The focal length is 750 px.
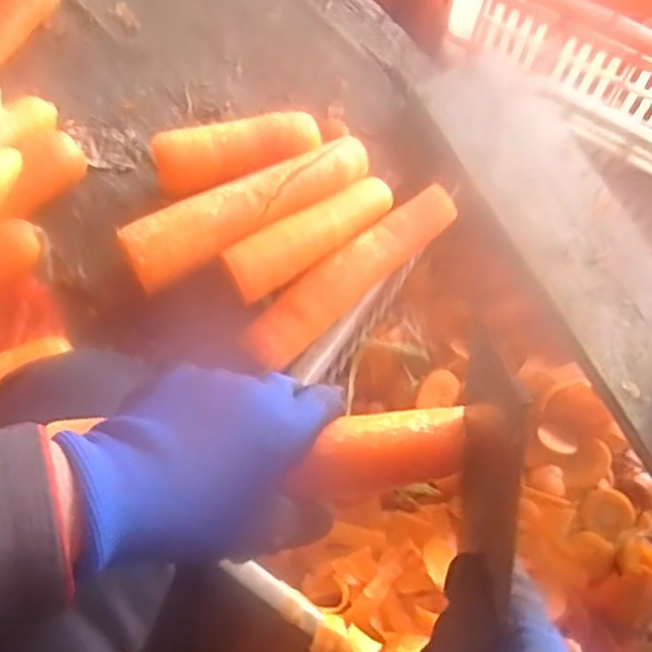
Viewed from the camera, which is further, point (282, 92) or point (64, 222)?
point (282, 92)

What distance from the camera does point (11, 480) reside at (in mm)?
286

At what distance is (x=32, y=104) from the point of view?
640 millimetres

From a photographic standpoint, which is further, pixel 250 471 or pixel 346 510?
pixel 346 510

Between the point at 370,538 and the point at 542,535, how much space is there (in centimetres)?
13.4

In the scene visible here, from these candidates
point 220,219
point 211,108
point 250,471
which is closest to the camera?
point 250,471

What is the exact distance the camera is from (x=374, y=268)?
60.0 centimetres

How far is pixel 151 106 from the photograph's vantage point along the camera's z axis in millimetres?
679

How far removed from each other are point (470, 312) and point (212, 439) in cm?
44.1

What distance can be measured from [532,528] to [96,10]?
0.608 metres

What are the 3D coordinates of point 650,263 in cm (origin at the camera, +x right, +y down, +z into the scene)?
(26.2, -5.0, 62.0)

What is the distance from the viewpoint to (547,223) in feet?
2.035

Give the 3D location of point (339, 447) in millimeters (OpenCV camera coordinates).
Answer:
(6, 58, 354)

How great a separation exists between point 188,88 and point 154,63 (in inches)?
1.74

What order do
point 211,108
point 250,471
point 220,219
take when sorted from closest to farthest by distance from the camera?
point 250,471
point 220,219
point 211,108

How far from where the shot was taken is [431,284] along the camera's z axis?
0.745 m

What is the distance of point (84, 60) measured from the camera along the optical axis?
0.699m

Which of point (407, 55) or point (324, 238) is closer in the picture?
point (324, 238)

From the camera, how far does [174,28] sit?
718 millimetres

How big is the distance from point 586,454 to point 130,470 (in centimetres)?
45.6

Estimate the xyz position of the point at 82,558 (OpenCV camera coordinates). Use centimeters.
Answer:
(-9.7, 9.2, 29.1)

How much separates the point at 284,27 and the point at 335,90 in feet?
0.284

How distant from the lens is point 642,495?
0.623 m
